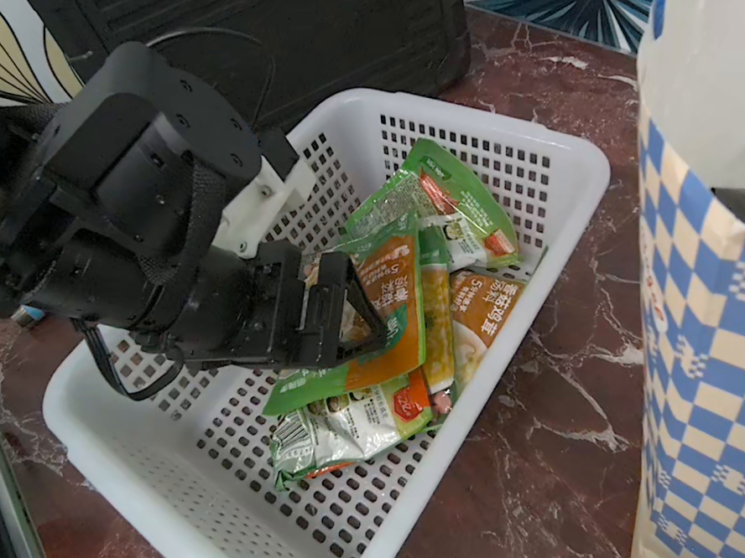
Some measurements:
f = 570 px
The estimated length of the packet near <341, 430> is 12.3 cm.
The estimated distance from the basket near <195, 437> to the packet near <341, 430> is 13.1 cm.
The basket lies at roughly 45.0 cm from the camera.
